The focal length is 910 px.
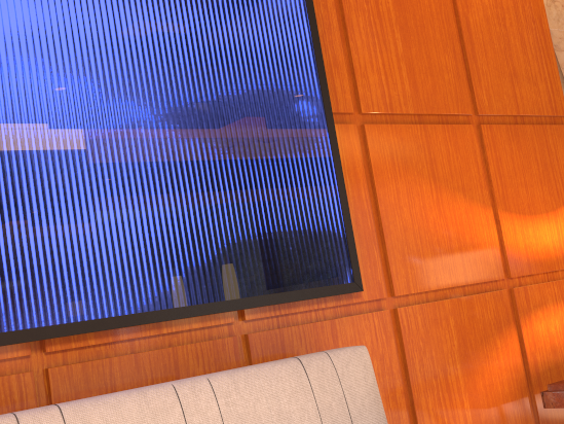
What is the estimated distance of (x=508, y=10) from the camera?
4.81 meters

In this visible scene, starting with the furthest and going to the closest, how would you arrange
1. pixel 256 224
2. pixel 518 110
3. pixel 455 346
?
pixel 518 110 > pixel 455 346 > pixel 256 224

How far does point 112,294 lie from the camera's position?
9.80 ft

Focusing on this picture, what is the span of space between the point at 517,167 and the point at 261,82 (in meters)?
1.64

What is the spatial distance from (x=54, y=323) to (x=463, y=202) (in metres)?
2.16

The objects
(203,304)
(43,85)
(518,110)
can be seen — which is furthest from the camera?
(518,110)

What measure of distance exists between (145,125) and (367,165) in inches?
45.5

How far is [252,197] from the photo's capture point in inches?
135

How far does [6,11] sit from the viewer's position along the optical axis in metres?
2.93

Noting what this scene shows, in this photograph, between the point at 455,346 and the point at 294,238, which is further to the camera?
the point at 455,346

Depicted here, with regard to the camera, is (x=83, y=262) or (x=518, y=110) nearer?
(x=83, y=262)

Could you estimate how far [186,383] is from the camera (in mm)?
2889

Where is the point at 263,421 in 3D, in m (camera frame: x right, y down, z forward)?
(-0.06, 0.68, 2.98)

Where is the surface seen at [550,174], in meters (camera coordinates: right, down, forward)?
(1.38, -0.19, 4.76)

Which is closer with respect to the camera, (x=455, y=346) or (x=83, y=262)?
(x=83, y=262)

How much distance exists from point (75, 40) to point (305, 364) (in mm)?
1370

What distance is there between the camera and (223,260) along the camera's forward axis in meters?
3.30

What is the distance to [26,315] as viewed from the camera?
110 inches

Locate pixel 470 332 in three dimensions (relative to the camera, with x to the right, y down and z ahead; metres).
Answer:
(0.84, 0.54, 4.14)

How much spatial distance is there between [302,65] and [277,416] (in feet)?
4.78

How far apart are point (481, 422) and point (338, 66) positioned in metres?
1.68

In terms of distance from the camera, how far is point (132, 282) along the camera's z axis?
3.04m

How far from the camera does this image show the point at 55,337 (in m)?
2.83
